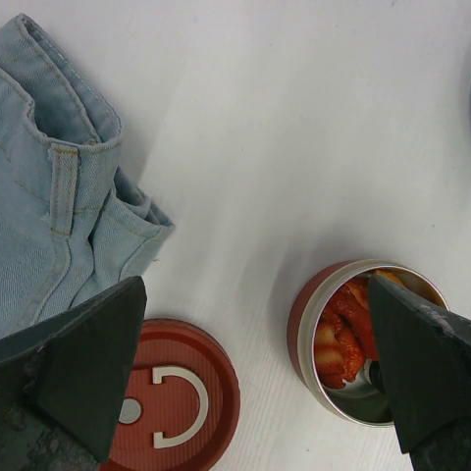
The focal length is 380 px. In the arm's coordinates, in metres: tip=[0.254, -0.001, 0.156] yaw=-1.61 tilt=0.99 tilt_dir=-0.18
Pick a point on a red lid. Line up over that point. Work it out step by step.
Red lid: at (179, 417)
Where the gripper would land: (214, 278)
Offset right in the picture ~ -0.025 m
Offset up in the picture ~ -0.094 m
Picture right, in the arm's axes = (cos(yaw), sin(yaw)) = (cos(-1.61), sin(-1.61)) = (-0.039, -0.999)
Picture up, in the arm's axes = (-sin(yaw), cos(yaw)) = (0.999, -0.039)
Move = offset right * picture right + offset up * picture up = -0.025 * (-0.039, -0.999) + (-0.094) * (0.999, -0.039) = (-0.093, 0.029) m
New position = tip + move = (0.254, -0.001) + (-0.093, 0.029) = (0.161, 0.028) m
Length of the move = sqrt((-0.093)**2 + 0.029**2) = 0.097 m
Lined up before the move (within 0.02 m)? 0.097 >= 0.02, so no
